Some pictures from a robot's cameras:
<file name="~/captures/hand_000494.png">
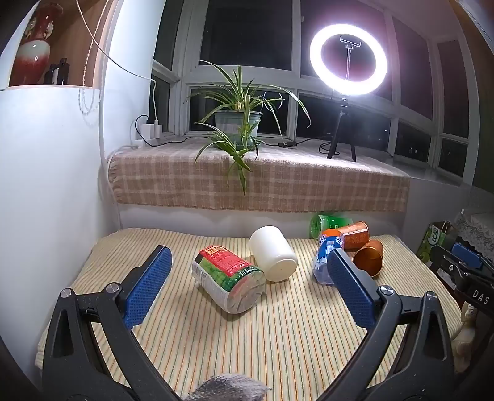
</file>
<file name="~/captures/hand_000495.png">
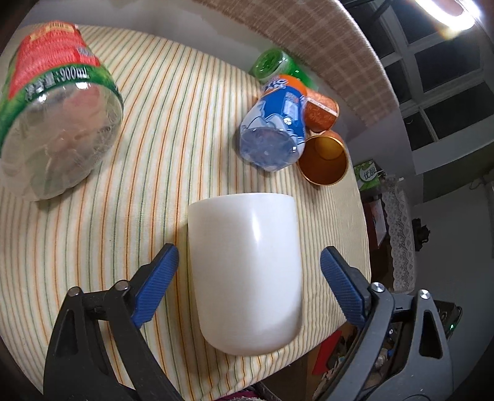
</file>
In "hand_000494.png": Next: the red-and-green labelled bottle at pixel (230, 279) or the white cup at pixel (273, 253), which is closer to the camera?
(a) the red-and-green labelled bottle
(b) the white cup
(a) the red-and-green labelled bottle
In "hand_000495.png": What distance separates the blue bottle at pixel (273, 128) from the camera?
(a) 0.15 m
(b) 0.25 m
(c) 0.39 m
(a) 0.15 m
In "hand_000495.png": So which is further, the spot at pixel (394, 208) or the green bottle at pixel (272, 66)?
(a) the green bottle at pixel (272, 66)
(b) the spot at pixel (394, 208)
(b) the spot at pixel (394, 208)
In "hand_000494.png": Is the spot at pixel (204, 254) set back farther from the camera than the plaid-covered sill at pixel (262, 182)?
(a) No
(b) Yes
(a) No
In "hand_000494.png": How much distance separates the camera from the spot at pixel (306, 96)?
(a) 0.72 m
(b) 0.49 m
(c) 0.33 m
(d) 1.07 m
(d) 1.07 m
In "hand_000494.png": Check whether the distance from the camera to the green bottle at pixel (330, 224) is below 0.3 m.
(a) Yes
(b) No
(b) No
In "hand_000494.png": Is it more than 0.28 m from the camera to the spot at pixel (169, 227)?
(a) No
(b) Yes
(b) Yes
